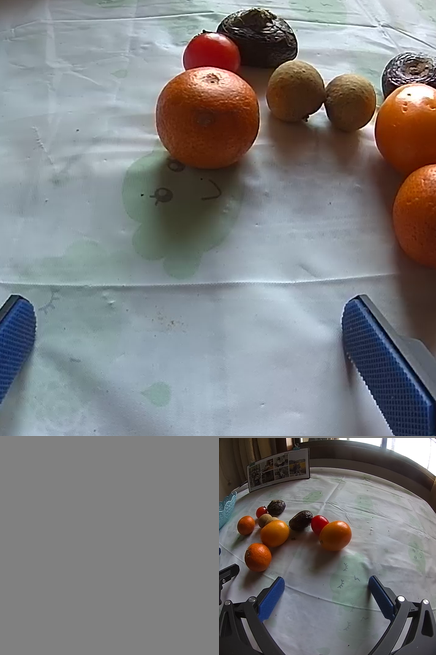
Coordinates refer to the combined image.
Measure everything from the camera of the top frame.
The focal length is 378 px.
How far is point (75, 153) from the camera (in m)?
0.15
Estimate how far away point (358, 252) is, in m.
0.13
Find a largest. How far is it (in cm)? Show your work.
Position in the image: (207, 118)
Opposite edges: (155, 118), (259, 118)
Size in pixels = 259 − 155 = 104 px
Physical size ≈ 3.7 cm
Distance = focal length × physical size ÷ size in pixels = 378 × 3.7 ÷ 104 = 13.4 cm
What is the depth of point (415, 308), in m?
0.11
